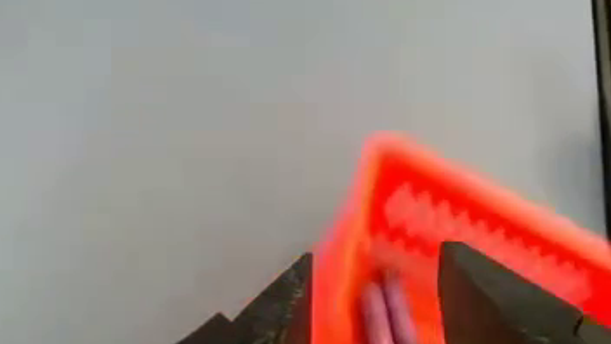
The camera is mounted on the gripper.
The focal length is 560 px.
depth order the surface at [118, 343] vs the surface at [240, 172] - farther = the surface at [240, 172]
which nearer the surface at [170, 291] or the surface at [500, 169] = the surface at [170, 291]
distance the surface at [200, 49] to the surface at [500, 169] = 143 mm
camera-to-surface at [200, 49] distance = 216 mm
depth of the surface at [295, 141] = 216 mm
